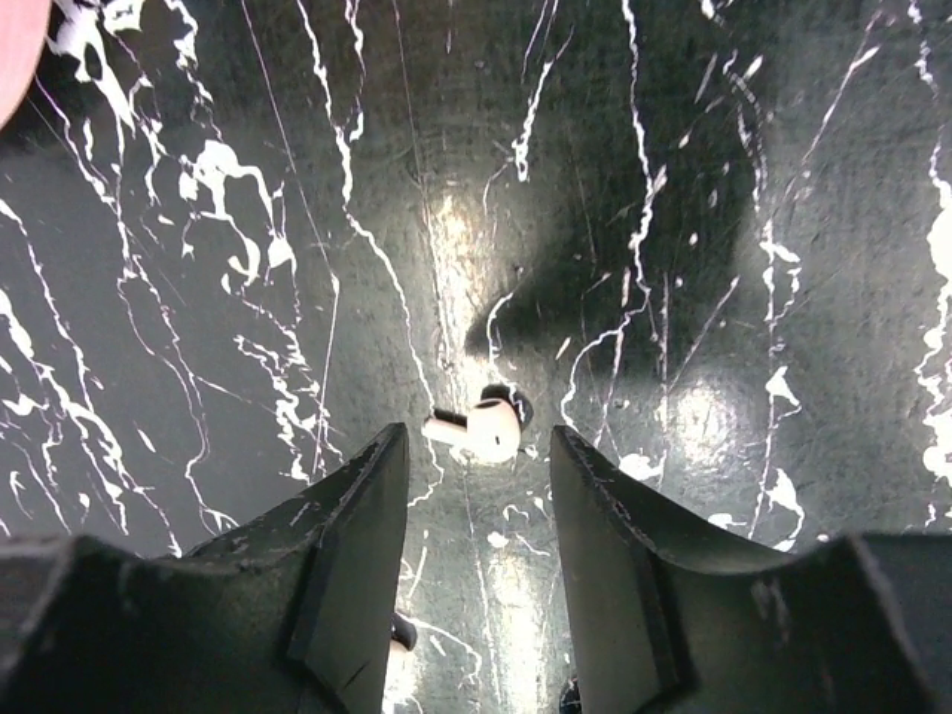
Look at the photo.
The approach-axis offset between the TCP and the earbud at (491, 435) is 1.6cm.
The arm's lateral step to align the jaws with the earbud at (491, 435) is 0.5cm to the right.
